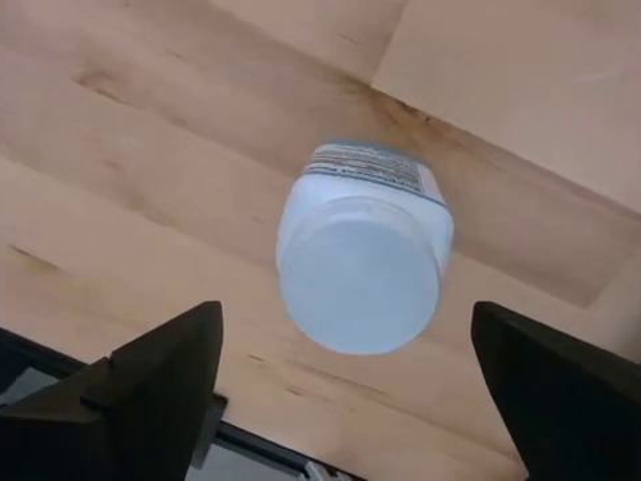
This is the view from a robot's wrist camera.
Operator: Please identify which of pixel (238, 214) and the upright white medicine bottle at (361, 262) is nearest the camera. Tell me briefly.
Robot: The upright white medicine bottle at (361, 262) is closer to the camera.
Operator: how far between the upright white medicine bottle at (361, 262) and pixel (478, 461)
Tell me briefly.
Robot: Around 18.3 cm, point to point.
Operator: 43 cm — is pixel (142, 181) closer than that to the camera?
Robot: Yep
